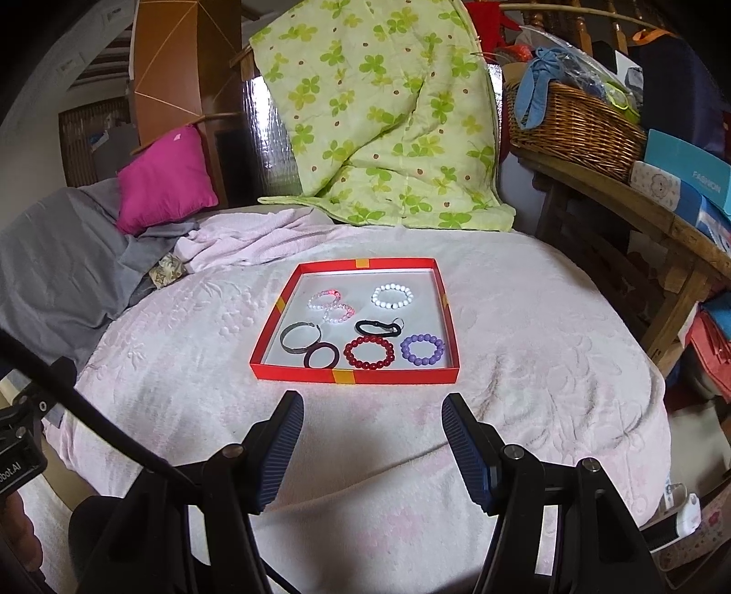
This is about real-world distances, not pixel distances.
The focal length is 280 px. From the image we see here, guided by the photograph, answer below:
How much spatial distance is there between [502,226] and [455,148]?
352 mm

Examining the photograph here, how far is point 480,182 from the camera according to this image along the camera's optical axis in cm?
84.4

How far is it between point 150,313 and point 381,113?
36.01 inches

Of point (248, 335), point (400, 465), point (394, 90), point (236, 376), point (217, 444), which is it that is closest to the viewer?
point (400, 465)

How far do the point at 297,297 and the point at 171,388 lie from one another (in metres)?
0.271

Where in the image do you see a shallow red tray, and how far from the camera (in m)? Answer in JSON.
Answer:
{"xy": [396, 377], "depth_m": 0.329}

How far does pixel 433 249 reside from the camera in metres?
0.625

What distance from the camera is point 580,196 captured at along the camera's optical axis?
0.841 meters

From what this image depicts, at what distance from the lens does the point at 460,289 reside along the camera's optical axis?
48.5 centimetres

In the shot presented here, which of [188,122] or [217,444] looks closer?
[217,444]

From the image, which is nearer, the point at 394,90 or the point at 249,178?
the point at 394,90

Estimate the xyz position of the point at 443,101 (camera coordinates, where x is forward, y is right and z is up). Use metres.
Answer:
(0.731, 0.254, 0.771)

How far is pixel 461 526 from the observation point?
206 mm

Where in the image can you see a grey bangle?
(299, 336)

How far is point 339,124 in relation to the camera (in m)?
0.794

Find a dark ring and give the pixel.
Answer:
(322, 356)

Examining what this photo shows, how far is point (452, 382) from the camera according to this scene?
33.2 centimetres

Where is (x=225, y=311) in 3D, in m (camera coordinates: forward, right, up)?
(0.478, -0.272, 0.020)

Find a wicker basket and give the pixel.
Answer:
(574, 123)

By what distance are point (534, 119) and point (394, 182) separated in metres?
0.495

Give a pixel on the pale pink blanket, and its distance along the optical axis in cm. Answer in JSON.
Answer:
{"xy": [365, 458], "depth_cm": 27.0}

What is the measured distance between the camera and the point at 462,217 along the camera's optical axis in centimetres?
72.7

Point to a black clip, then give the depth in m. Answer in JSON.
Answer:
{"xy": [377, 326], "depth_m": 0.415}
